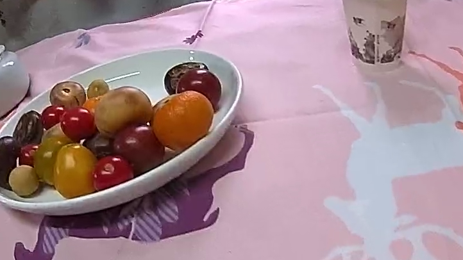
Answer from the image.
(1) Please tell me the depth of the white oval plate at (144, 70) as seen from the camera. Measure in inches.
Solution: approx. 17.1 in
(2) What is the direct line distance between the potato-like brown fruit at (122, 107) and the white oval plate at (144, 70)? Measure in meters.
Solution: approx. 0.166 m
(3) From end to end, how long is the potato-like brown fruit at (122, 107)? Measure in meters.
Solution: approx. 0.044 m
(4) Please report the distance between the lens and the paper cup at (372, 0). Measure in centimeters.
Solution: approx. 29.0 cm
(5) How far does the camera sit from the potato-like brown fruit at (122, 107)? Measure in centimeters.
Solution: approx. 28.6 cm
